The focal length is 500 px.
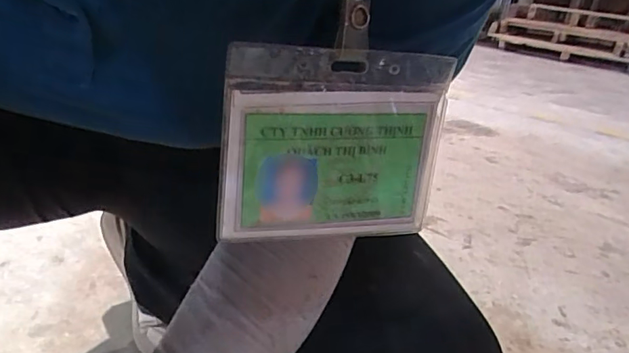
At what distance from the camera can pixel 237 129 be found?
198 millimetres

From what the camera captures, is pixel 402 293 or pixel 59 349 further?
pixel 59 349

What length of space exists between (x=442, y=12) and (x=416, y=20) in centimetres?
1.6

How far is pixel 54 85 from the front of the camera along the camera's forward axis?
221 millimetres

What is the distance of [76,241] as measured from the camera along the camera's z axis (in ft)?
2.429

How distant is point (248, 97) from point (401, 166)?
78 mm

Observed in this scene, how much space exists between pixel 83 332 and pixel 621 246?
999 millimetres

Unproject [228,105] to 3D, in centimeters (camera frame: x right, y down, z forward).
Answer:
(-3.4, -2.8, 19.4)

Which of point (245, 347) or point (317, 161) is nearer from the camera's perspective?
point (317, 161)

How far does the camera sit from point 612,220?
1.139m

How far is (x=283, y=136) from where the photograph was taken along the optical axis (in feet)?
0.673

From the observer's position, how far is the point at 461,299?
38.1 centimetres

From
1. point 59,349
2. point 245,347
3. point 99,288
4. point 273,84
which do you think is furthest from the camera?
point 99,288

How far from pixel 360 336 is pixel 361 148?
0.585 ft

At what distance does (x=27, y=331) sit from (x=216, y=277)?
40.1cm

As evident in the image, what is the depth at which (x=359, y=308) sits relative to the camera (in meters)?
0.355

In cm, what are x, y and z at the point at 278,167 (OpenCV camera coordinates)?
(-1.5, -0.4, 21.0)

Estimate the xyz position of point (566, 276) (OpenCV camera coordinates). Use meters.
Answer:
(0.435, 0.173, 0.881)

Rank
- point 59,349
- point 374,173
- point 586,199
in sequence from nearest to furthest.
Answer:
point 374,173 < point 59,349 < point 586,199

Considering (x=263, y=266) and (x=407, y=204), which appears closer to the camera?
(x=407, y=204)

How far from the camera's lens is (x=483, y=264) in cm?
86.3

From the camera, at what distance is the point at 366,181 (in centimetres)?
22.6

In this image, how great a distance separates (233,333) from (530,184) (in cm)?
117.5
